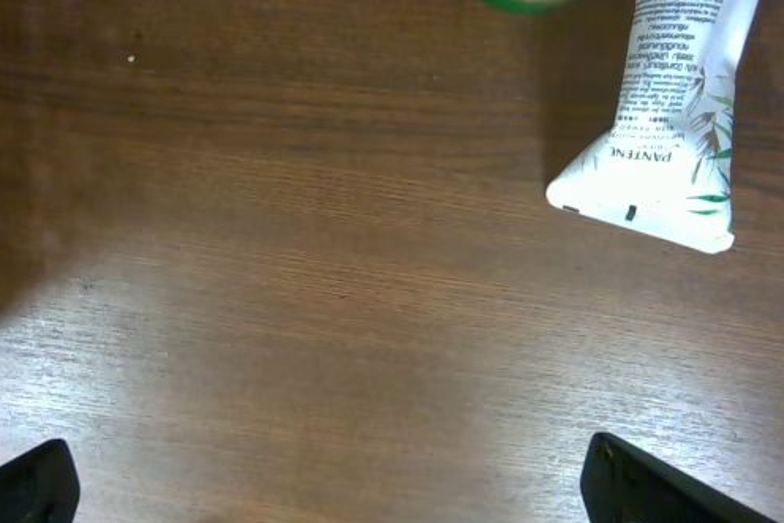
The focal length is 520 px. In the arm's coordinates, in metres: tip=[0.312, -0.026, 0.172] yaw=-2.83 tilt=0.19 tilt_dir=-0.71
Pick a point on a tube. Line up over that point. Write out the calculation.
Tube: at (645, 180)
Going straight down, the gripper lands at: (366, 247)
Offset right in the image ≈ 0.113 m
Offset up in the image ≈ 0.041 m
Image right, in the arm's axes = (cos(yaw), sin(yaw)) = (cos(-2.83), sin(-2.83)) = (-0.952, -0.307)
Image up, in the arm's axes = (-sin(yaw), cos(yaw)) = (0.307, -0.952)
Move = offset right × image right + offset up × image up = 0.113 × (-0.952, -0.307) + 0.041 × (0.307, -0.952) = (-0.095, -0.074) m
Goal = tip + move = (0.312, -0.026) + (-0.095, -0.074) = (0.217, -0.100) m
Distance to move = √((-0.095)² + (-0.074)²) = 0.120 m
Lined up already (within 0.02 m)? 0.120 ≥ 0.02, so no
